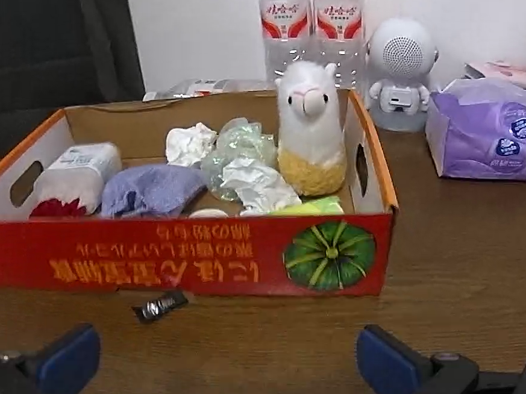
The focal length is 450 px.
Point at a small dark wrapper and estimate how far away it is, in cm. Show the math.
Pixel: (167, 302)
Opposite edges: (137, 316), (185, 296)
Apparent size = sqrt((185 - 137)^2 + (316 - 296)^2) = 52 px
True size: about 3.6 cm
Distance from the camera = focal length * true size / apparent size = 450 * 3.6 / 52 = 31.2 cm
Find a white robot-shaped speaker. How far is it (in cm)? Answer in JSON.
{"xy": [401, 52], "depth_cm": 45.0}
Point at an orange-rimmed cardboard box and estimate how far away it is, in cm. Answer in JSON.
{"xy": [320, 253], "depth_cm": 27.0}
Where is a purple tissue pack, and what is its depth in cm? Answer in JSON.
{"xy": [488, 128], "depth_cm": 37.2}
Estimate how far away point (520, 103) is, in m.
0.37
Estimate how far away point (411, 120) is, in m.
0.49
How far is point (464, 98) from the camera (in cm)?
38.3
